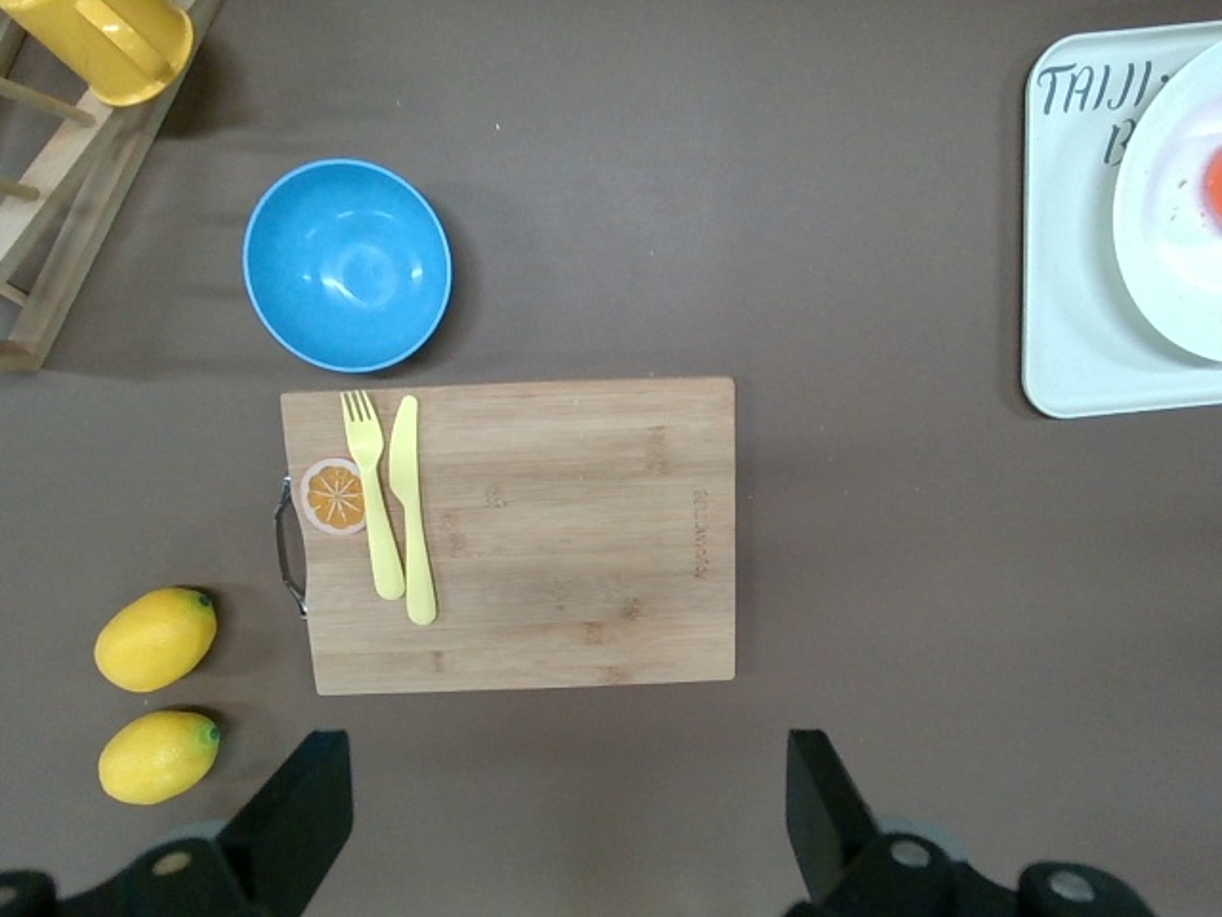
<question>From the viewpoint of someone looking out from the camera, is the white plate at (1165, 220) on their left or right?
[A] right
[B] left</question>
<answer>[A]</answer>
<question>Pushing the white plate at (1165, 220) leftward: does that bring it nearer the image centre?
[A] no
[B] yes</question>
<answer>[B]</answer>
